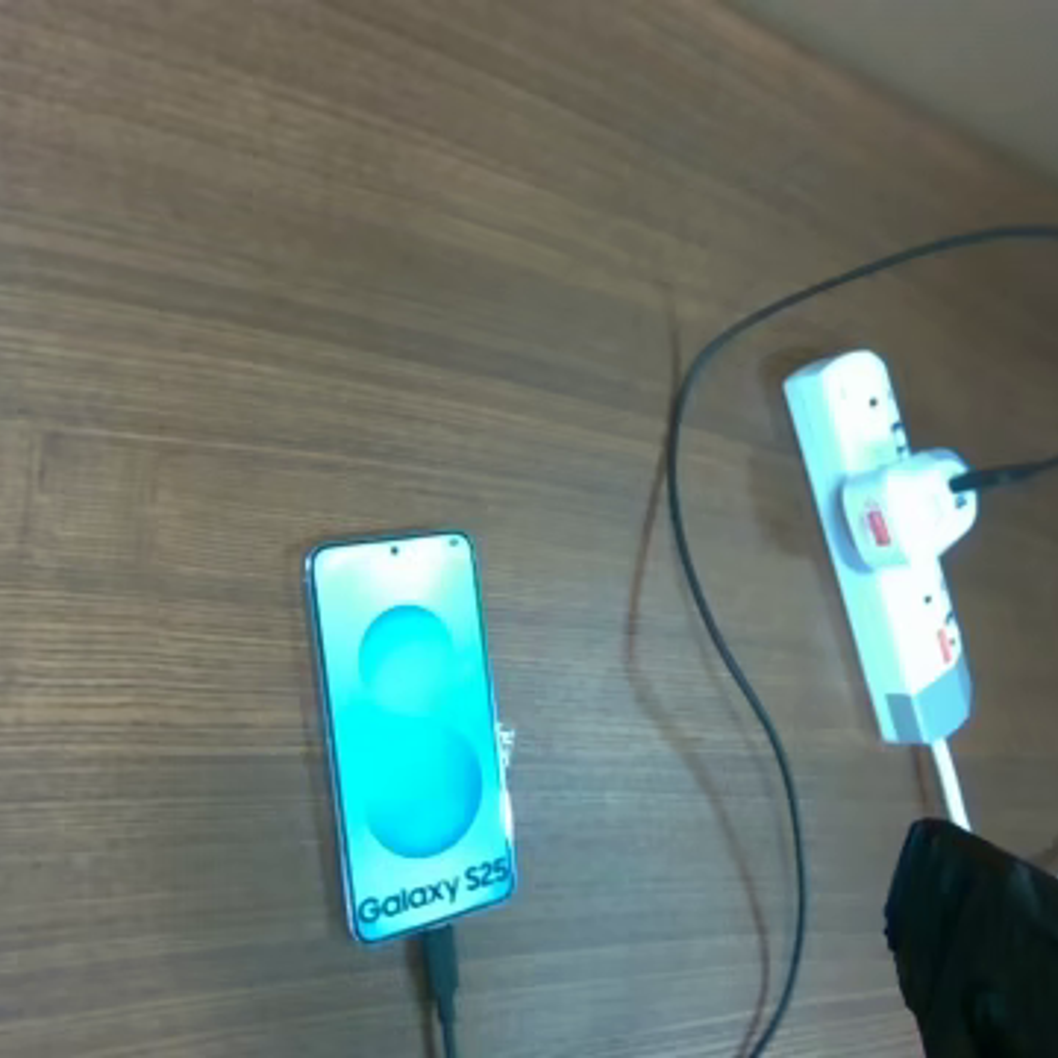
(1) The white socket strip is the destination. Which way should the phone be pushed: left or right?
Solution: right
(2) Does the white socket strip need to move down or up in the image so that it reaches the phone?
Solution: down
